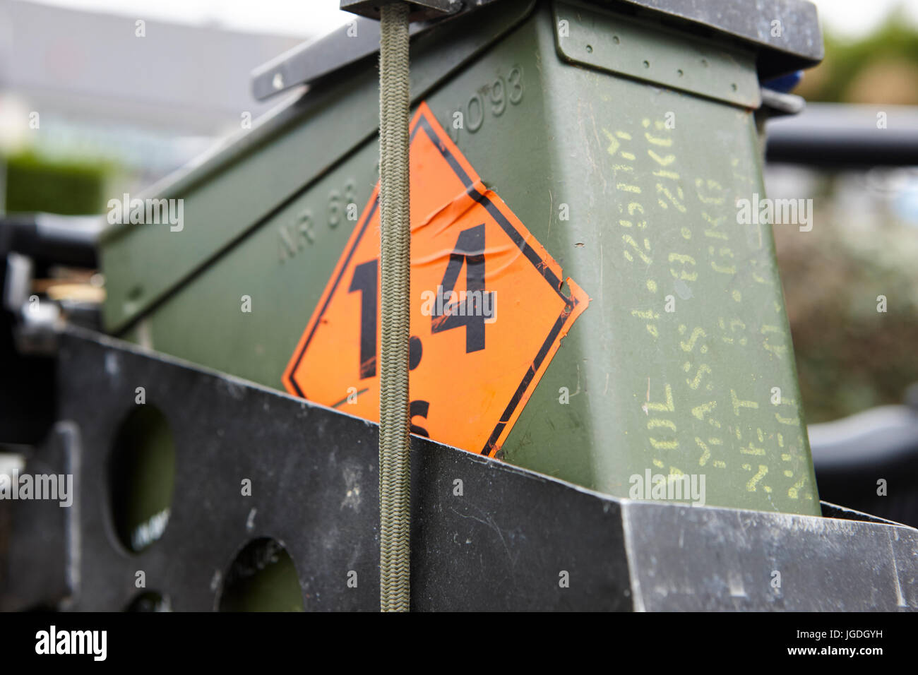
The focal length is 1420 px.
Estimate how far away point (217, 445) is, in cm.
49.8
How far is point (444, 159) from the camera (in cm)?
44.1
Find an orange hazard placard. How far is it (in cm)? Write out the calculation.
Pixel: (452, 308)
Edge pixels: (413, 431), (479, 178)
Span in the image = √((479 - 413)² + (431 - 178)²) = 261 px
Physical span ≈ 7.9 cm
Depth = focal length × physical span / span in the image = 1420 × 7.9 / 261 = 43.0 cm
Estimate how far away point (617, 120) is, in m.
0.41
